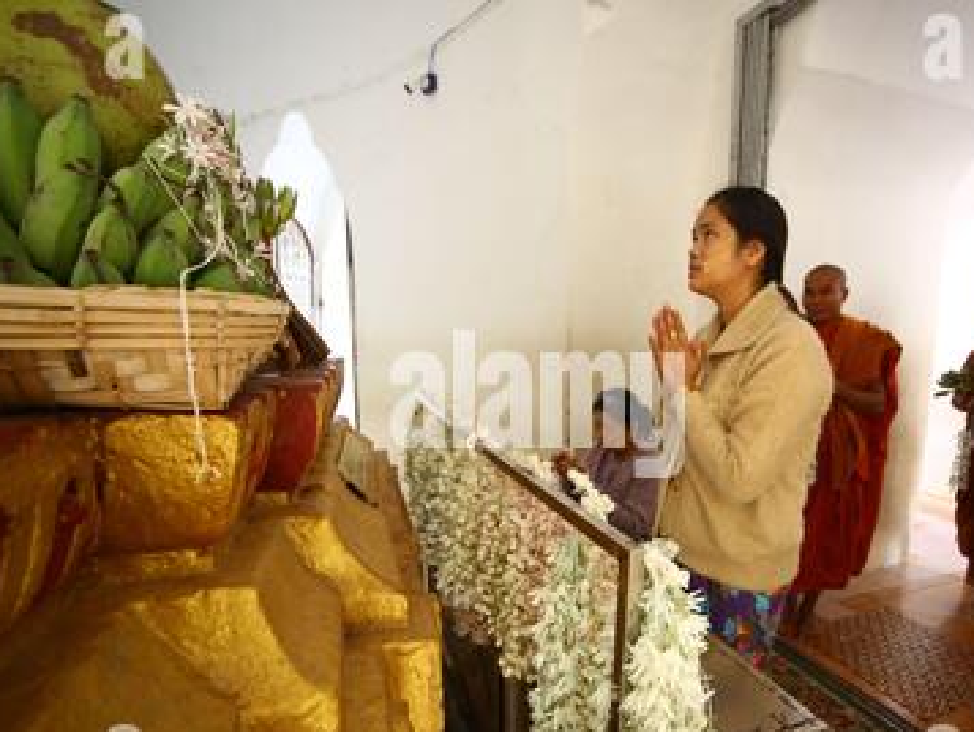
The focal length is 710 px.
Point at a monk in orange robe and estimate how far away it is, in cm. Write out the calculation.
Pixel: (844, 443)
Opposite edges: (798, 632), (844, 271)
Apparent size = √((844 - 798)² + (632 - 271)²) = 364 px
Real size ≈ 143.6 cm
Distance = focal length × real size / apparent size = 710 × 143.6 / 364 = 280.1 cm
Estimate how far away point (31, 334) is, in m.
0.710
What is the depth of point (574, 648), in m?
1.192
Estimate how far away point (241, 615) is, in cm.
85.6
